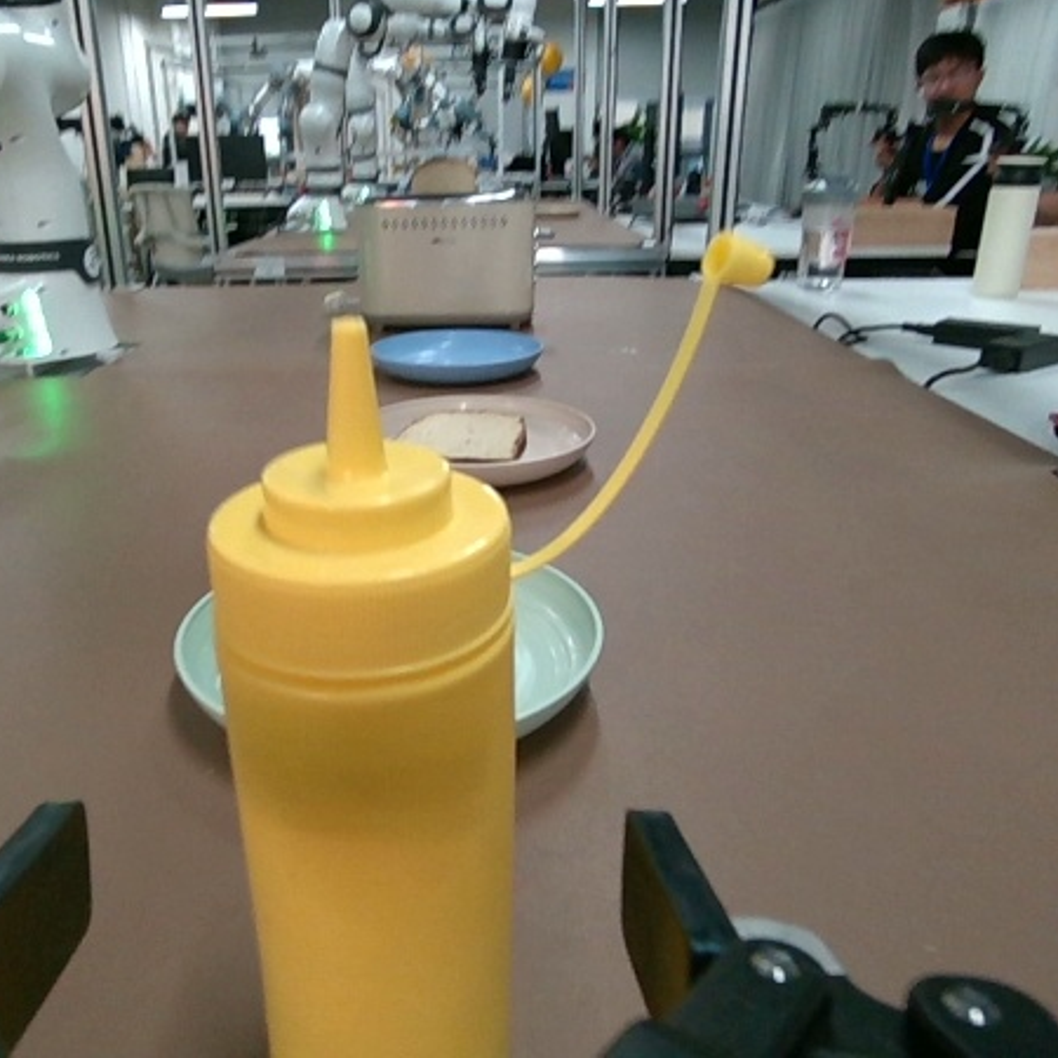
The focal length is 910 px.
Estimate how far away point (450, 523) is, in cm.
17.3
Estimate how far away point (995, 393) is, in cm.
91.5
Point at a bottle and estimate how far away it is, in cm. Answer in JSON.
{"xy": [358, 565], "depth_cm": 16.0}
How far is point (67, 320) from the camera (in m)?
1.104
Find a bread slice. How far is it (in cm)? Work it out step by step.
Position in the image: (469, 436)
Edges: (398, 437), (525, 437)
Size in the image = 525 - 398 = 127 px
True size ≈ 10.4 cm
Depth = focal length · true size / size in the image = 910 · 10.4 / 127 = 74.5 cm
